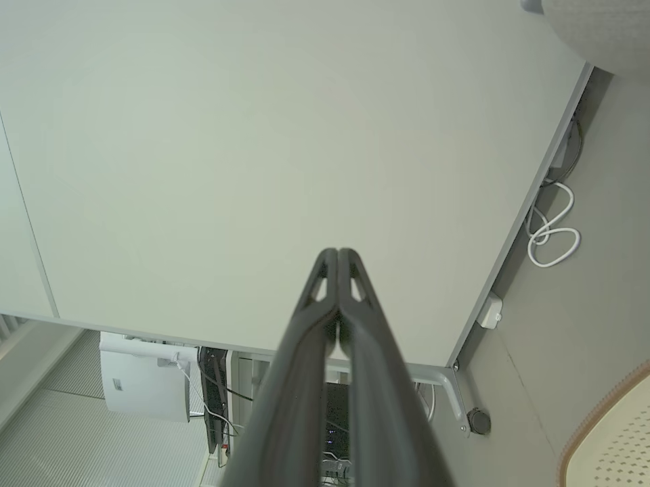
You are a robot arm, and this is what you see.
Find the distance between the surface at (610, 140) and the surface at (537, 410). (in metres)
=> ~0.587 m
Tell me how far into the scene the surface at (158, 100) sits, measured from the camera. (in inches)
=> Close to 26.0 in.
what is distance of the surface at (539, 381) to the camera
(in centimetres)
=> Approximately 70.3 cm.
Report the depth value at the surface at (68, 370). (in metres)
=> Around 2.431 m.
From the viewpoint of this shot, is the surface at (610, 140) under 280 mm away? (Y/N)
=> N
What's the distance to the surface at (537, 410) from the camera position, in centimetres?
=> The surface at (537, 410) sits about 69.9 cm away.
